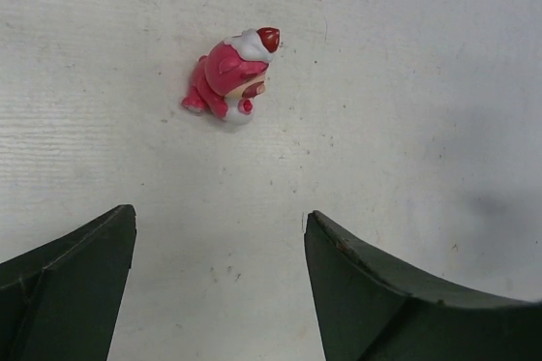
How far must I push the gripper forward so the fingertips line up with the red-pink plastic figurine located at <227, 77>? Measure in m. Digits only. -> 0.082
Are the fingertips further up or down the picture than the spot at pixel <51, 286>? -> up
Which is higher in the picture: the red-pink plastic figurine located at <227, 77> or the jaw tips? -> the red-pink plastic figurine located at <227, 77>
